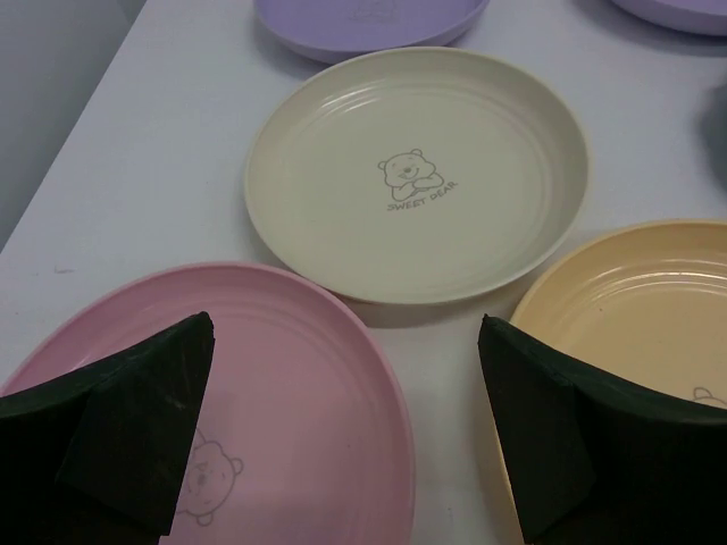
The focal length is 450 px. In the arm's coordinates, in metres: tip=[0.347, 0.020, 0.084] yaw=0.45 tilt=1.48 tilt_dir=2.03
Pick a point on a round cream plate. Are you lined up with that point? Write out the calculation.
Round cream plate: pixel (417, 176)
Spot straight below the gripper: (368, 397)
Error right in the image ≈ 0.033 m
Error up in the image ≈ 0.137 m
Image right, in the arm's axes = (cos(yaw), sin(yaw)) = (cos(0.45), sin(0.45)) = (0.900, 0.435)
Image up, in the arm's axes = (-sin(yaw), cos(yaw)) = (-0.435, 0.900)
Move = error right × image right + error up × image up = 0.033 × (0.900, 0.435) + 0.137 × (-0.435, 0.900) = (-0.030, 0.138) m
Target = tip + move = (0.347, 0.020) + (-0.030, 0.138) = (0.317, 0.158) m
Distance to move = √((-0.030)² + 0.138²) = 0.141 m
Lined up (within 0.02 m)? 0.141 ≥ 0.02, so no
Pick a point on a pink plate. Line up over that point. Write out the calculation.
Pink plate: pixel (301, 459)
Spot straight below the gripper: (368, 397)
Error right in the image ≈ -0.030 m
Error up in the image ≈ -0.025 m
Image right, in the arm's axes = (cos(yaw), sin(yaw)) = (cos(0.45), sin(0.45)) = (0.900, 0.435)
Image up, in the arm's axes = (-sin(yaw), cos(yaw)) = (-0.435, 0.900)
Move = error right × image right + error up × image up = -0.030 × (0.900, 0.435) + (-0.025) × (-0.435, 0.900) = (-0.016, -0.036) m
Target = tip + move = (0.347, 0.020) + (-0.016, -0.036) = (0.331, -0.016) m
Distance to move = √((-0.016)² + (-0.036)²) = 0.039 m
Lined up before the move (within 0.02 m)? 0.039 ≥ 0.02, so no
